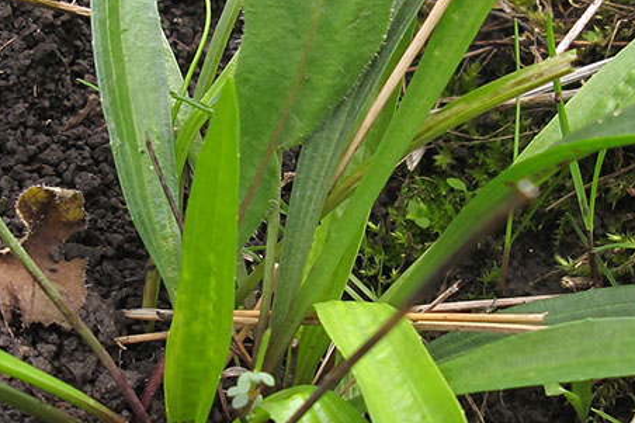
Input: Is the camera more than 0.64 m away from the withered leaf fragment at x=47, y=253? Answer yes or no.
Output: no
Input: i need the depth for the narrow green leaf at x=424, y=76
Output: approximately 0.312 m
Input: Compute the depth of the surface at x=208, y=264 in camera coordinates.
Output: approximately 0.298 m
Input: Estimate how far the withered leaf fragment at x=47, y=253 lies from the narrow green leaf at x=424, y=76 in the physical scene.
Output: approximately 0.102 m
Input: Tell me if the surface at x=181, y=364 is beyond 0.2 m from the camera. Answer yes or no.
Output: yes
Input: How far into the scene is the surface at x=129, y=263, counting from the camera?
Output: approximately 0.366 m
